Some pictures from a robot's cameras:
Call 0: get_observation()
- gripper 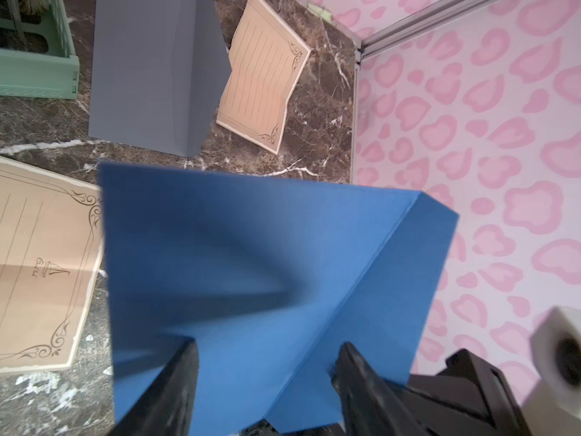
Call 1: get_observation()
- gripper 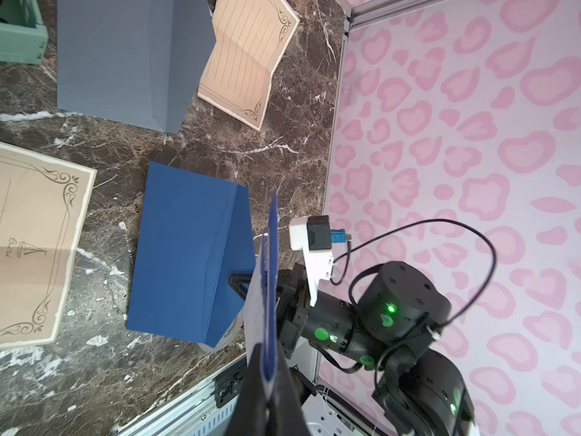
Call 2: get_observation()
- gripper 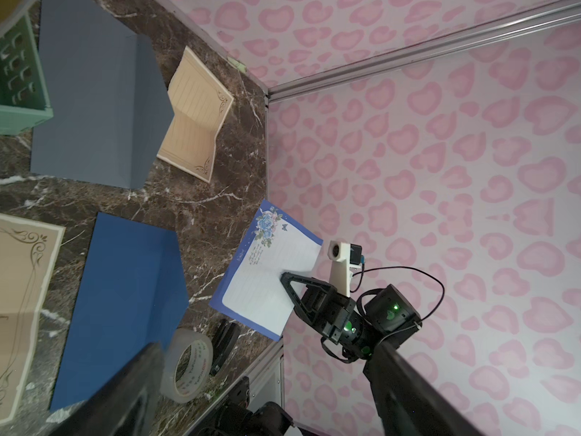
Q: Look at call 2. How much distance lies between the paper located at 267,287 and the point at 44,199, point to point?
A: 11.4 in
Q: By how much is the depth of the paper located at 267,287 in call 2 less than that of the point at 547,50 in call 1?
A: 3.5 in
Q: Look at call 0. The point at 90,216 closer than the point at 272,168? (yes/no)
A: yes
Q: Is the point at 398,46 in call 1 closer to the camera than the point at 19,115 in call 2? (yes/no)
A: no
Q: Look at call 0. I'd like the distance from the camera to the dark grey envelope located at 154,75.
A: 11.4 in
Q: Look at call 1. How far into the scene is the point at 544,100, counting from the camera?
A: 18.1 in
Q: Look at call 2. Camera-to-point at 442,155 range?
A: 24.6 in
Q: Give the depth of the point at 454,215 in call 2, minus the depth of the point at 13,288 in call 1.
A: 16.0 in
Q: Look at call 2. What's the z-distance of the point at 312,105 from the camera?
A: 29.3 in
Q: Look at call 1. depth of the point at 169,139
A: 12.4 in
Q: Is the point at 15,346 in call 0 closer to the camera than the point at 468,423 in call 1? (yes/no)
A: yes
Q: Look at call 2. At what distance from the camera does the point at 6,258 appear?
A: 8.6 in
